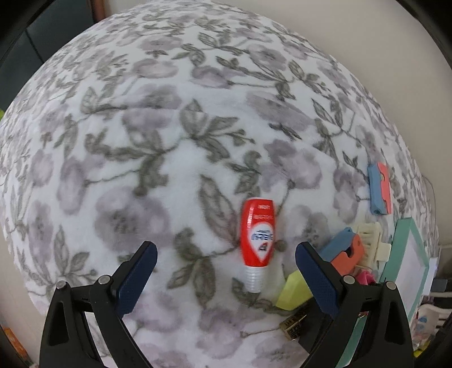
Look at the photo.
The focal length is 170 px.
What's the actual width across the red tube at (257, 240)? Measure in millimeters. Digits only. 25
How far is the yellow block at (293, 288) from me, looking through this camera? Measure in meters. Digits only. 0.126
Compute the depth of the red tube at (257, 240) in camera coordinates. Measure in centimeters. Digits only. 12.2
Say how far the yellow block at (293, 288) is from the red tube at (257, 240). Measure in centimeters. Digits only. 6.0
